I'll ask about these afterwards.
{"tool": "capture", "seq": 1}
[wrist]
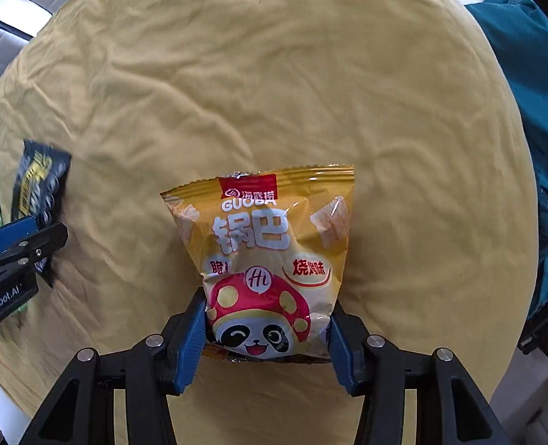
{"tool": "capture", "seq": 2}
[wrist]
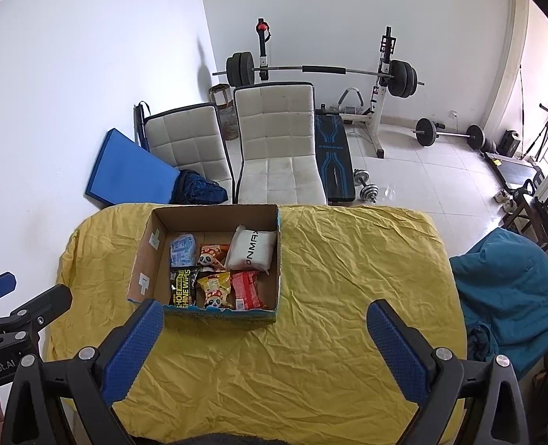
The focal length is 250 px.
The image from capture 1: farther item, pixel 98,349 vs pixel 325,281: Pixel 98,349
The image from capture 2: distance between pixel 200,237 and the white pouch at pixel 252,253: 18.5 cm
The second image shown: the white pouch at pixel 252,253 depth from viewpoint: 56.9 cm
